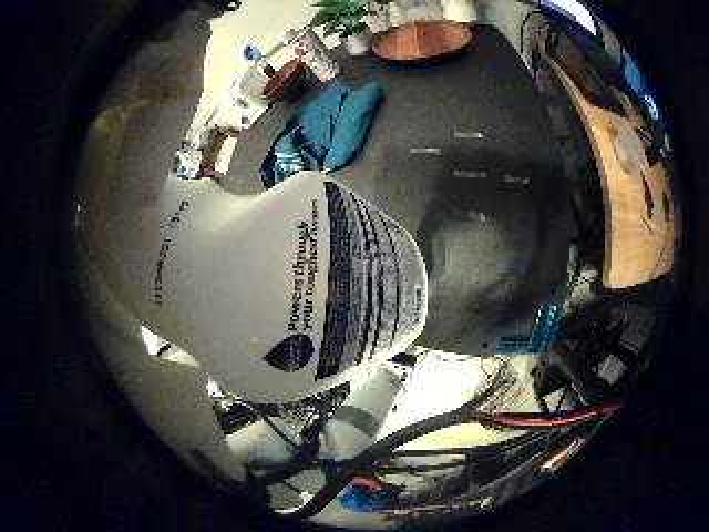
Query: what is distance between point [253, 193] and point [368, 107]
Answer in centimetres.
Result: about 43.7 centimeters
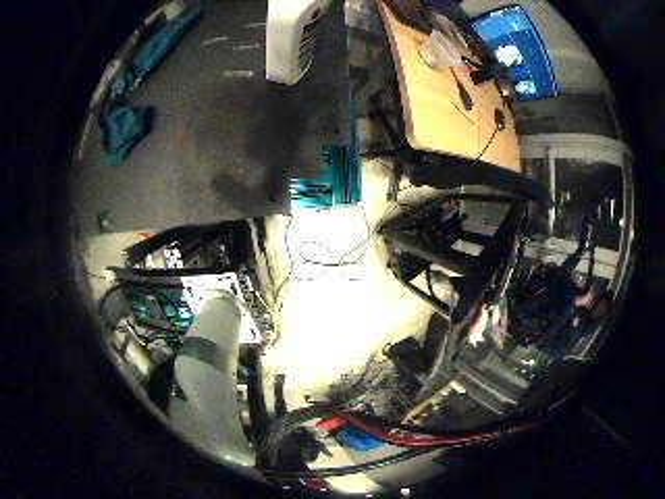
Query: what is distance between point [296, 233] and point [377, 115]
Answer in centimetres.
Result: about 104.6 centimeters
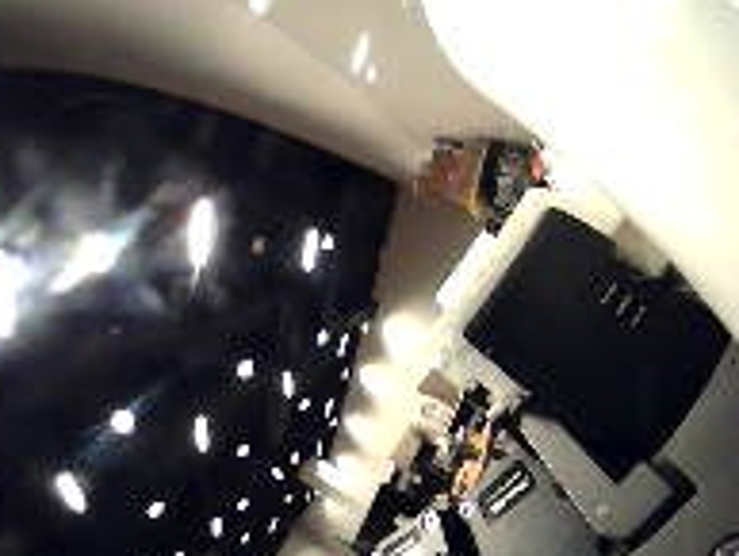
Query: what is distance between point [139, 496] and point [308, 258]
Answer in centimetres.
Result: about 447.5 centimeters
